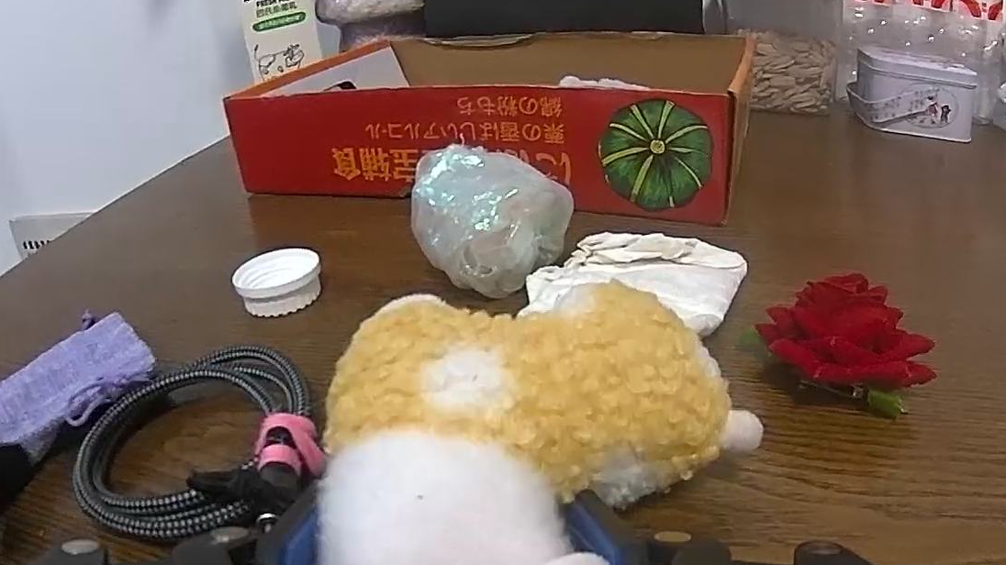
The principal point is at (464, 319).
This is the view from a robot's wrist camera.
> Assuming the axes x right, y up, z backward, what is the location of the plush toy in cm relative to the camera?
(0.3, -1.6, -13.3)
